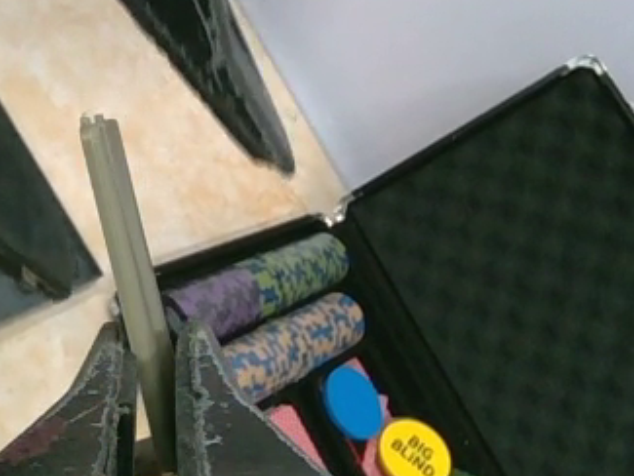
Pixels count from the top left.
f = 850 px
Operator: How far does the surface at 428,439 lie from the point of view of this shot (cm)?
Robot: 59.6
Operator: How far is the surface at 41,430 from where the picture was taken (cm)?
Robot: 9.3
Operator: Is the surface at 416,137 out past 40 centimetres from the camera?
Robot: Yep.
